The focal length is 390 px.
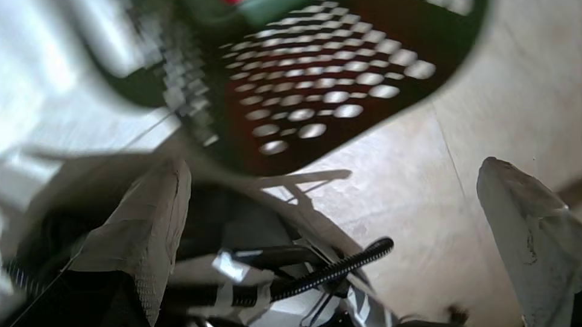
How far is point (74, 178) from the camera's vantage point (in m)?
0.619

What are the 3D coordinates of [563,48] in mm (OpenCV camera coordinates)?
(546, -231, 771)

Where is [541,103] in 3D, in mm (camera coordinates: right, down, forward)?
(545, -130, 832)

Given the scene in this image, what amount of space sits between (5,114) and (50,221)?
0.570 ft

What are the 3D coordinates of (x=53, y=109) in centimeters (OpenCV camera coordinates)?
(-33.6, -7.5, 56.3)

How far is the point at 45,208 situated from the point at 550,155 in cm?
107.6

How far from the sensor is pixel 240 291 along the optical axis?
537 mm

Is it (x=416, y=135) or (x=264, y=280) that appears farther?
(x=416, y=135)

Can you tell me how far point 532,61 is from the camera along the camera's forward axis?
30.13 inches

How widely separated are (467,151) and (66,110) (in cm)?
76.0

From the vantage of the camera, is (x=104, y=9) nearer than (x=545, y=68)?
Yes

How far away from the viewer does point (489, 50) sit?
73.2 centimetres

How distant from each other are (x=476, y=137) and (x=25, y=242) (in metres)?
0.879

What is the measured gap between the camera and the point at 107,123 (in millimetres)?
593

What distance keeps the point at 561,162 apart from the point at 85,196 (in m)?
1.066

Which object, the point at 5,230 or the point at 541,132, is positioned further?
the point at 541,132

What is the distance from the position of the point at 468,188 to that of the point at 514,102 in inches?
8.59

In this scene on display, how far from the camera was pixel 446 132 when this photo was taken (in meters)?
0.802

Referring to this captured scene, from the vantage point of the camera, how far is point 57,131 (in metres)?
0.579

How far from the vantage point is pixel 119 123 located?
599 millimetres

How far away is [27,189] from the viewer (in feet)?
1.991
